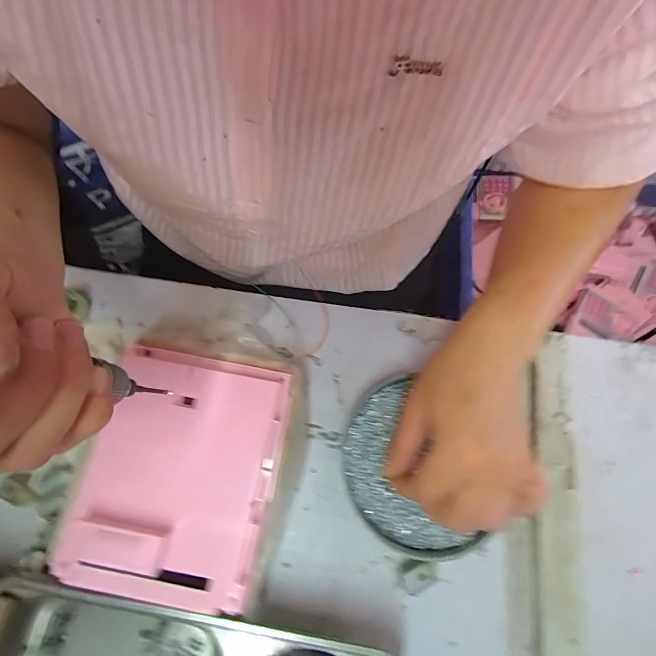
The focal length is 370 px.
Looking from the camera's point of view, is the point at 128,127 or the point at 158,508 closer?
the point at 128,127

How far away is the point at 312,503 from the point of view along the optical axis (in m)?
0.305

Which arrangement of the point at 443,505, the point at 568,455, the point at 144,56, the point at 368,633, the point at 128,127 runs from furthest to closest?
the point at 568,455 → the point at 368,633 → the point at 443,505 → the point at 128,127 → the point at 144,56

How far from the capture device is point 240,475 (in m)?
0.259

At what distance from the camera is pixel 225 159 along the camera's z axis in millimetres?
235

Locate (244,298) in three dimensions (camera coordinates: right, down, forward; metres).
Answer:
(-0.078, -0.027, 0.347)

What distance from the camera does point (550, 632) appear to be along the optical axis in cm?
27.6

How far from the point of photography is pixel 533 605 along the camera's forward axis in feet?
0.930

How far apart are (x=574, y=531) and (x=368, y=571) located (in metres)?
0.167

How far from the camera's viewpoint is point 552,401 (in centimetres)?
32.6

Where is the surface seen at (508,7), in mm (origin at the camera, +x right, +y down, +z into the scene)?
(84, -149, 173)

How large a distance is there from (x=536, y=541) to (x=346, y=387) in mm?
194

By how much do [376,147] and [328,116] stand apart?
1.36 inches

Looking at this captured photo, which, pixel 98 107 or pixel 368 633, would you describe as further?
pixel 368 633

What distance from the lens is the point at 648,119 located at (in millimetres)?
232

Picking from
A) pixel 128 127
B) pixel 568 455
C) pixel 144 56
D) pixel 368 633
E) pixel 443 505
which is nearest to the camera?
pixel 144 56

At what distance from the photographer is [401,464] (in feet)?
0.847

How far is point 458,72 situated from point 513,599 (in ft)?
1.200

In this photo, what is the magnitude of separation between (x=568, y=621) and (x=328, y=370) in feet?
0.852

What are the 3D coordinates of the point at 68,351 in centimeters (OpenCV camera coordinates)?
(-9.6, 0.9, 13.7)

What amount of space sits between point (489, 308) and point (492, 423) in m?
0.079

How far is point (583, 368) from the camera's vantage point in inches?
13.16

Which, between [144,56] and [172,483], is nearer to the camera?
[144,56]
